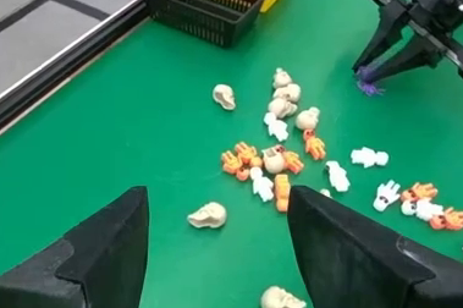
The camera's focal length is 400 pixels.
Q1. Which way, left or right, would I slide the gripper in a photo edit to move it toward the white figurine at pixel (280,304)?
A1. right

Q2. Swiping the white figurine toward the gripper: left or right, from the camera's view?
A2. left

